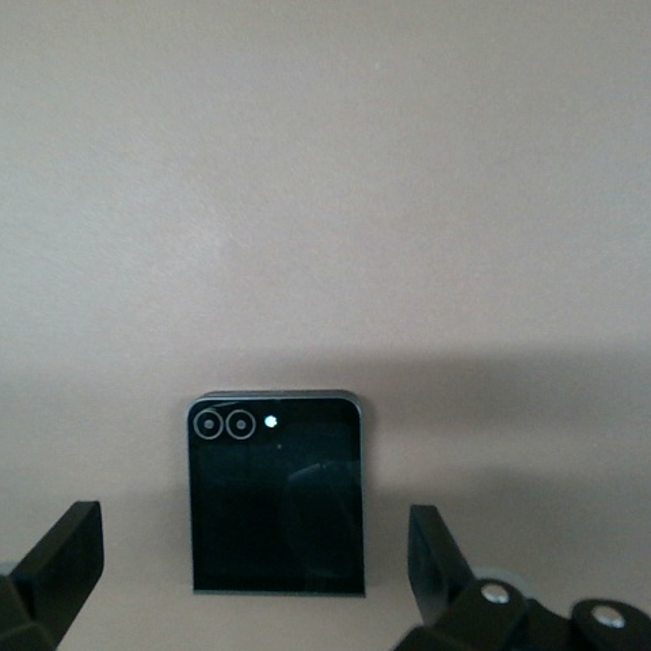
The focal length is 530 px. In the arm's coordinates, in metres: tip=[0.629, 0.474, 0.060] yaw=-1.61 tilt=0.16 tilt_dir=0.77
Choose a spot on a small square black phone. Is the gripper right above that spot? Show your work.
Small square black phone: at (274, 455)
Where the gripper would land: (283, 469)
Gap right in the picture ≈ -0.004 m
Gap up in the picture ≈ 0.006 m
Picture right, in the arm's axes = (cos(yaw), sin(yaw)) = (cos(-1.61), sin(-1.61)) = (-0.039, -0.999)
Picture up, in the arm's axes = (-sin(yaw), cos(yaw)) = (0.999, -0.039)
Move = gap right * picture right + gap up * picture up = -0.004 * (-0.039, -0.999) + 0.006 * (0.999, -0.039) = (0.006, 0.004) m
Goal = tip + move = (0.629, 0.474) + (0.006, 0.004) = (0.635, 0.478) m
Length of the move = sqrt(0.006^2 + 0.004^2) = 0.007 m
Lined up (within 0.02 m)? 0.007 < 0.02, so yes
